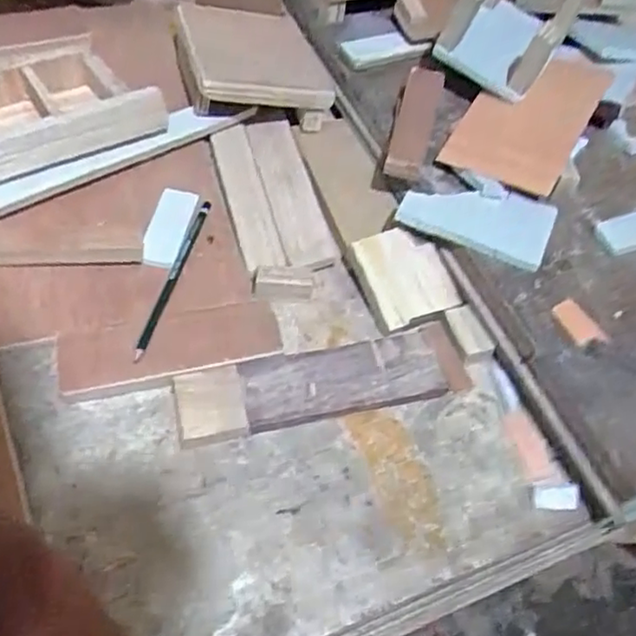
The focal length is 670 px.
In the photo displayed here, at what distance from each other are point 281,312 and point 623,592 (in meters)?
0.995

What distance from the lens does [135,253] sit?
0.511 m

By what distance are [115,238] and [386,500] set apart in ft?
0.906

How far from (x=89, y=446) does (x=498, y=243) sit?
333 millimetres

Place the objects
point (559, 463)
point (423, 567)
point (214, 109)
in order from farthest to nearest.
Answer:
point (214, 109)
point (559, 463)
point (423, 567)

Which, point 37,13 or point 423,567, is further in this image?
point 37,13

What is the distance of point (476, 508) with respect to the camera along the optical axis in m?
0.462

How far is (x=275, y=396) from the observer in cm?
47.8

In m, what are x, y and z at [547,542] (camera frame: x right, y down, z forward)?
(0.157, 0.154, 0.461)

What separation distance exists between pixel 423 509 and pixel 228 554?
0.133m

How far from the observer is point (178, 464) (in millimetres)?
457

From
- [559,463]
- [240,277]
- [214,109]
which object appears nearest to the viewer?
[559,463]

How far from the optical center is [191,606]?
411 millimetres

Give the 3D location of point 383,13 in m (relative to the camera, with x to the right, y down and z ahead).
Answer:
(0.064, -0.297, 0.658)

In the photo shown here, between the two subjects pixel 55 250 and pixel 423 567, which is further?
pixel 55 250

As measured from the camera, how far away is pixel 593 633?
3.777ft

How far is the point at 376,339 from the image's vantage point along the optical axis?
51.4 cm

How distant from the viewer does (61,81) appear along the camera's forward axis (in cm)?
60.5

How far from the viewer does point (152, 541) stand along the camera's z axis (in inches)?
16.86

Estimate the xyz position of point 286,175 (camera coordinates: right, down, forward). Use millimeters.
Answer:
(-30, -133, 631)

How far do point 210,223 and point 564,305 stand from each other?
28.6cm

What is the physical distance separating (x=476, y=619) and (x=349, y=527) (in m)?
0.853

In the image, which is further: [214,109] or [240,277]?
[214,109]
